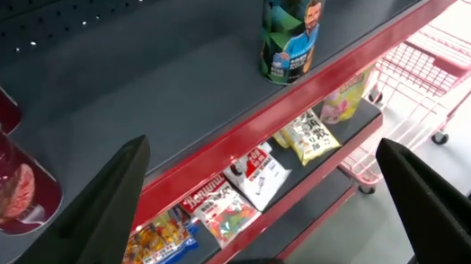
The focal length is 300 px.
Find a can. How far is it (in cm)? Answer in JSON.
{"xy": [292, 10], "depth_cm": 30.5}
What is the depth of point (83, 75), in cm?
40.0
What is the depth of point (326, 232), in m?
1.246
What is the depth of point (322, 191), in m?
1.211
